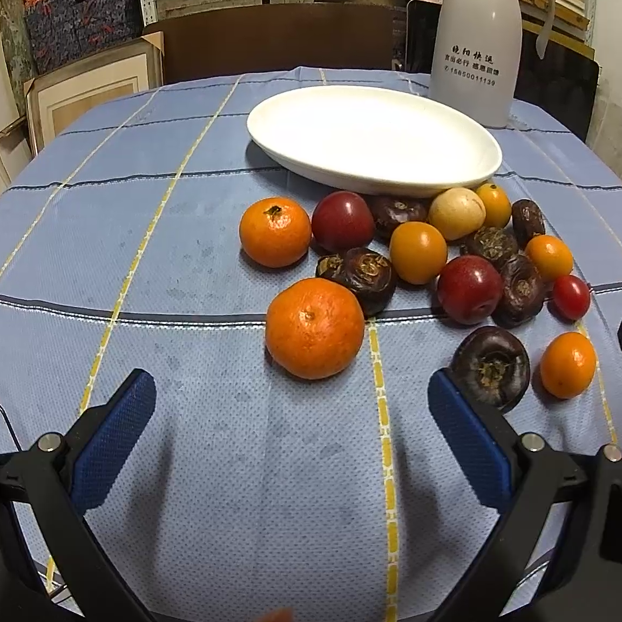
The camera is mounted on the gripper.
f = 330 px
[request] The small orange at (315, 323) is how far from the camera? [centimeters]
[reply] Around 13.9 cm.
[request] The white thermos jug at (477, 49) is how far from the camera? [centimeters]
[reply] Around 32.1 cm.
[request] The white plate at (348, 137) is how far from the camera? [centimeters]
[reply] Around 33.3 cm.
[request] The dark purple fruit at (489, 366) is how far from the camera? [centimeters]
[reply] Around 13.2 cm.
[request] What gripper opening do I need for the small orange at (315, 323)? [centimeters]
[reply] Just about 4.4 cm.
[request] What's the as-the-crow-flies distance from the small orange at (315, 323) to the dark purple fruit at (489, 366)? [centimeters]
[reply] It's about 8.6 cm.
